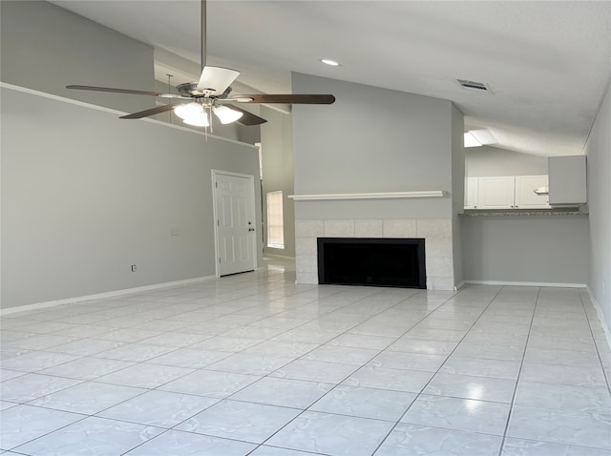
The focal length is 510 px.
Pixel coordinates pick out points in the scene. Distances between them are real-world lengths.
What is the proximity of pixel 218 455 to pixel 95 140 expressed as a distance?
532 cm

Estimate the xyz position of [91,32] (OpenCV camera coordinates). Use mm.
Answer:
(-3007, -2739, 7141)

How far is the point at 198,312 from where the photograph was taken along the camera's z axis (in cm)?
534

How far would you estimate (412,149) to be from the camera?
22.3 feet

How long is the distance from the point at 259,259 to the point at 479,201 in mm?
4530

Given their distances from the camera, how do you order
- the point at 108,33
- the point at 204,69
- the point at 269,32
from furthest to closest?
1. the point at 108,33
2. the point at 269,32
3. the point at 204,69

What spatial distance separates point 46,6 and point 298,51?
11.7 feet

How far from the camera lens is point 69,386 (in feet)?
9.78

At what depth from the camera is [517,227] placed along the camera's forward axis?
7.02 m

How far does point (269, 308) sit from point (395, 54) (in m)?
2.86

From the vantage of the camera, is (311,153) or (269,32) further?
(311,153)

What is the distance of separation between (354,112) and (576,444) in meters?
5.61

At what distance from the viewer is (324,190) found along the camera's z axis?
289 inches

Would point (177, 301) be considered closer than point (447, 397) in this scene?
No

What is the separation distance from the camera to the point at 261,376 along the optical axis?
3.11 metres

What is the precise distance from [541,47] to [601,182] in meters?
1.77

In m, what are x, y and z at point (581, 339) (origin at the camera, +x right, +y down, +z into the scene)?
(2.12, 0.85, 3.90)

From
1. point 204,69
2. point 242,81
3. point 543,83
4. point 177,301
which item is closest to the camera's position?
point 204,69

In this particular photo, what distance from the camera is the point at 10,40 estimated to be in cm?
620

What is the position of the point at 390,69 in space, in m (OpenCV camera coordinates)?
(0.90, -1.68, 5.38)

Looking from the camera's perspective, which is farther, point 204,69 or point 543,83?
point 543,83

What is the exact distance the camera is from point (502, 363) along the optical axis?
10.7ft

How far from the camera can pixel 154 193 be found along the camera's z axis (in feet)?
24.1
